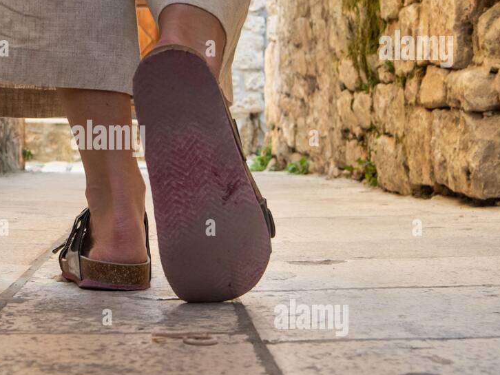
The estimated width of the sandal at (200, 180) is 93 millimeters.
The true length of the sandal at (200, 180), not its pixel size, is 246 millimeters.
